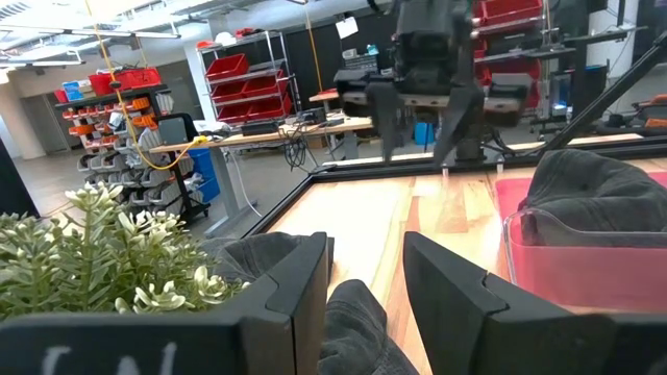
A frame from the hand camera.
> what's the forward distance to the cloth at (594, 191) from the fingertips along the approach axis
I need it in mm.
252 mm
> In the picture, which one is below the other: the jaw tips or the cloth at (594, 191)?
the jaw tips
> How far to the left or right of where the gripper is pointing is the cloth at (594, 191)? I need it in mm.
right 275 mm
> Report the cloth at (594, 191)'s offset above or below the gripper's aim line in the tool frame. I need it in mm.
down 71 mm
